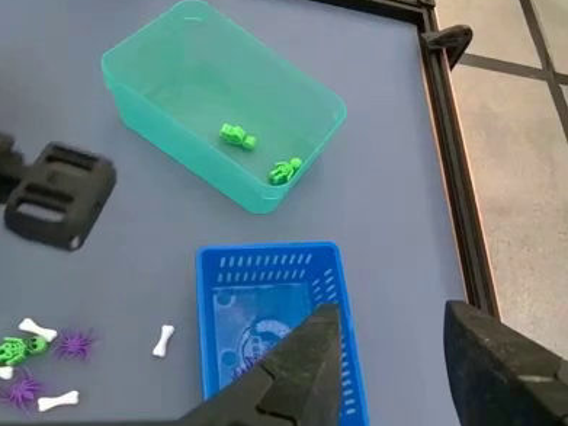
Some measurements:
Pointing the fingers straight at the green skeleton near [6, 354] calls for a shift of 9.8 in left and 5.0 in down.
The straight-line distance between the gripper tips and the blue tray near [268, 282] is 12.4 in.
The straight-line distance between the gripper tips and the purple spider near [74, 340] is 12.8 in.
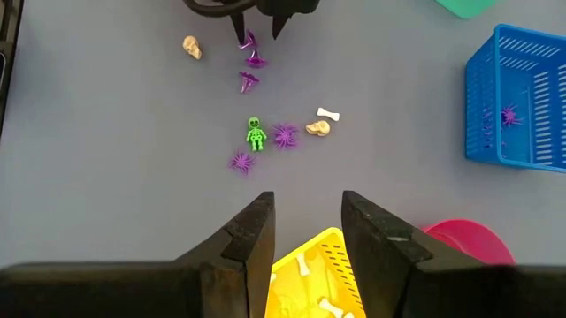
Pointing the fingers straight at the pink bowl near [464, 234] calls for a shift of 7.0 in right and 4.9 in down.
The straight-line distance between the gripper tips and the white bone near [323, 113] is 8.7 in.
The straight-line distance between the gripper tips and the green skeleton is 7.6 in.
